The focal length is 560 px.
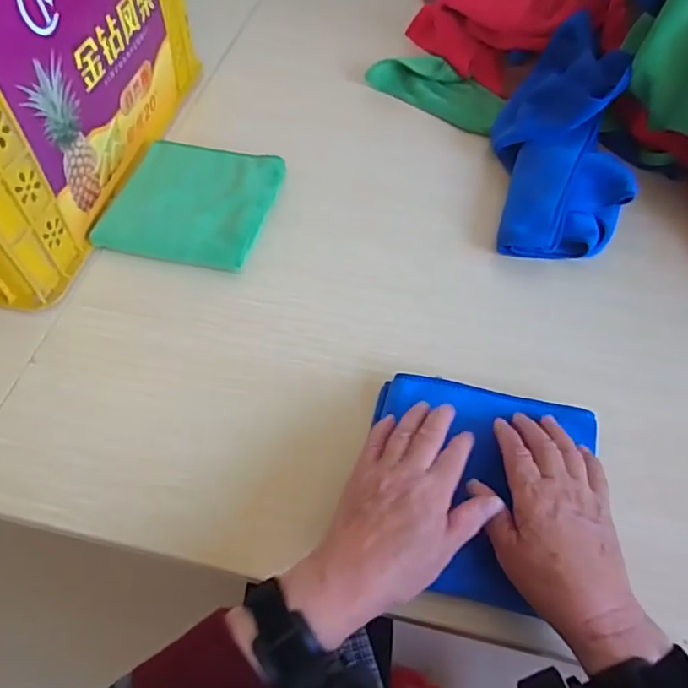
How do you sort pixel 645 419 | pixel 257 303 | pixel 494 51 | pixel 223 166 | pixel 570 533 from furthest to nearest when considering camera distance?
pixel 494 51 > pixel 223 166 > pixel 257 303 > pixel 645 419 > pixel 570 533

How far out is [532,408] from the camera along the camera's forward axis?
46.9 centimetres

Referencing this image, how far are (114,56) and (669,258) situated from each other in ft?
2.084

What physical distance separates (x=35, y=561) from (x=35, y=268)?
187.3 cm

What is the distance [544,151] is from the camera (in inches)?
24.51

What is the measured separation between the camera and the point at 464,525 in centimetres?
37.3

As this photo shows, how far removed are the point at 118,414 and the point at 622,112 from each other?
67.5 centimetres

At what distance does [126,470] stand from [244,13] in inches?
30.49

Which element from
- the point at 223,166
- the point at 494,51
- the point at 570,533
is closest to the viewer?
the point at 570,533

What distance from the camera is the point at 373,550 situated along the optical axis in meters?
0.355

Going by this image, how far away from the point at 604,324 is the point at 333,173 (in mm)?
376

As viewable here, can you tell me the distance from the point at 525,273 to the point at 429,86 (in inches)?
13.16

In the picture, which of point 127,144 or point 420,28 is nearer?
point 127,144

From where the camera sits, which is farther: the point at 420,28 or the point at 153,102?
the point at 420,28

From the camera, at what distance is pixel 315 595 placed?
34.0 centimetres

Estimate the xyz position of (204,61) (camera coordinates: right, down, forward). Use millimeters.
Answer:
(-208, -422, 837)

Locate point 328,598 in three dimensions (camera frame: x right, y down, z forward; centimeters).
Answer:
(-0.9, 15.5, 34.1)

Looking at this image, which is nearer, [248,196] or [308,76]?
[248,196]

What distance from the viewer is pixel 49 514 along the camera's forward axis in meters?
0.460

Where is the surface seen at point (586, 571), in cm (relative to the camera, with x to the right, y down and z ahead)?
(14.8, 13.9, 34.2)

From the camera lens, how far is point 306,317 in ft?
1.945

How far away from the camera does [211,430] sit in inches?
21.23

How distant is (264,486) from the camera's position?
527mm
